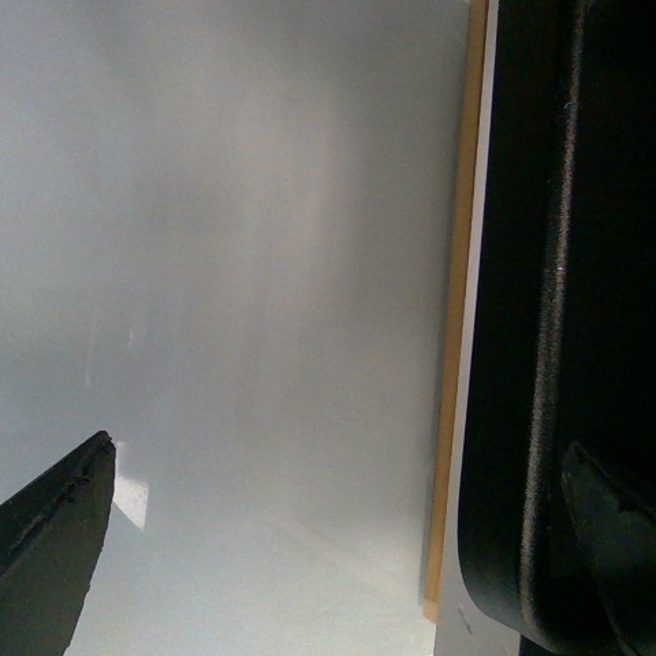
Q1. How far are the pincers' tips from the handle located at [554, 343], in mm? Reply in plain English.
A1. Distance from the fingertips to the handle located at [554, 343]: 42 mm.

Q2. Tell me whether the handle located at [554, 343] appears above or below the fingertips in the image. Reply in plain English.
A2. In the image, the handle located at [554, 343] is above the fingertips.

